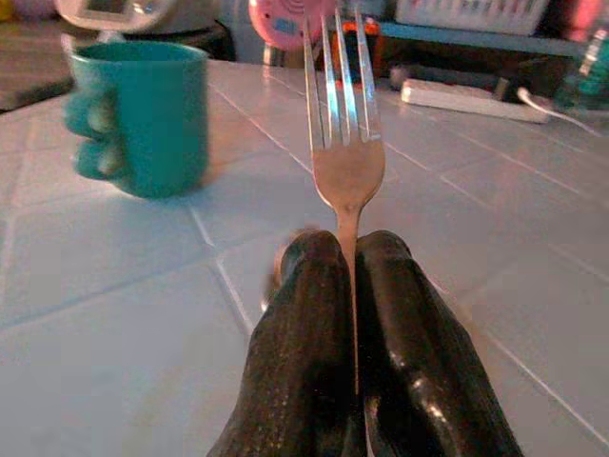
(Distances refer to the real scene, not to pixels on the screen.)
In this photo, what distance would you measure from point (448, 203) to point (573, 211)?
0.333 ft

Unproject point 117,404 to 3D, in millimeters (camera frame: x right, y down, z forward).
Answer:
(-65, 62, 132)

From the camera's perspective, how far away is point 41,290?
17.7 centimetres

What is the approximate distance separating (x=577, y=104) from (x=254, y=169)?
1.613 ft

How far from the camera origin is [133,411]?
13.0 cm

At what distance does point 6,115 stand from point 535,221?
1.539 feet

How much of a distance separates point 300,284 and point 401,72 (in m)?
0.551

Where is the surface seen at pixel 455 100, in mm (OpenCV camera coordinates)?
(194, -162, 498)

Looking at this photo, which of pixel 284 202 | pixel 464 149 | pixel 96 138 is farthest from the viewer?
pixel 464 149

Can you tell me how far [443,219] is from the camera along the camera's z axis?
26.2 centimetres

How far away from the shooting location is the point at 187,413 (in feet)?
0.427

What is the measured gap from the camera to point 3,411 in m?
0.127

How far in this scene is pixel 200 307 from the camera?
174mm

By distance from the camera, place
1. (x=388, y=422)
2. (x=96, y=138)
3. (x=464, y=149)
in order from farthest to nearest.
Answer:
1. (x=464, y=149)
2. (x=96, y=138)
3. (x=388, y=422)

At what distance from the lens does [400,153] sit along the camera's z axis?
0.358 metres

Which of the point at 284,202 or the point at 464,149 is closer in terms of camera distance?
the point at 284,202

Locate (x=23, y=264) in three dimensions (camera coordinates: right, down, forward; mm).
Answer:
(-142, 20, 192)

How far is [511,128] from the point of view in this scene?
1.516 feet

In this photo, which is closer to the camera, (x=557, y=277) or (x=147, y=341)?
(x=147, y=341)

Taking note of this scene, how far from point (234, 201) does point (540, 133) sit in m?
0.393

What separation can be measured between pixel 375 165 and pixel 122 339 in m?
0.122

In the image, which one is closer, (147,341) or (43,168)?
(147,341)

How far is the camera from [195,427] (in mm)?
126
